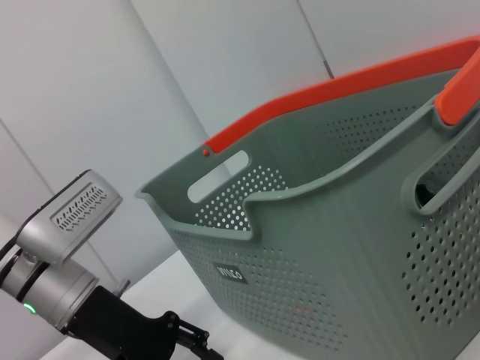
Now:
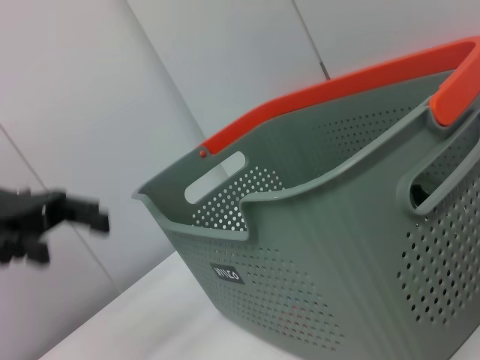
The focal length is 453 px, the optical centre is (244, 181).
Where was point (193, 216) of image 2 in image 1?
[196, 215]
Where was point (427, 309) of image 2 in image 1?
[431, 310]
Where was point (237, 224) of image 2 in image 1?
[240, 223]
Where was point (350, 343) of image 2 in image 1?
[354, 343]
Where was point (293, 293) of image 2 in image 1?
[297, 293]
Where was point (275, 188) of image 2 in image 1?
[278, 187]
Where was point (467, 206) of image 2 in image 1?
[472, 206]
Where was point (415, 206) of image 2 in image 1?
[420, 206]
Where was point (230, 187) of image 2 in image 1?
[233, 186]
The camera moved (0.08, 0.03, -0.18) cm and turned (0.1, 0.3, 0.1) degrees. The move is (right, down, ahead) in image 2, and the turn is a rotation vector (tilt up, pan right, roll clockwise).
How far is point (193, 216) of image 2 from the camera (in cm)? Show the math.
Match in image 1: (196, 215)
Lens distortion: small
Corrected for the turn = (196, 215) rotated by (-0.1, -0.3, -0.1) degrees = (194, 216)
Disparity in x = 194 − 193 = 1 px, too small to triangulate
Depth by eye ≈ 58.7 cm
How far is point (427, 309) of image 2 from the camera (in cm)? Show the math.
Match in image 1: (431, 310)
Lens distortion: small
Corrected for the turn = (431, 310) rotated by (-0.1, -0.3, -0.1) degrees = (429, 310)
Disparity in x = 429 − 427 = 2 px, too small to triangulate
Depth by eye ≈ 33.7 cm
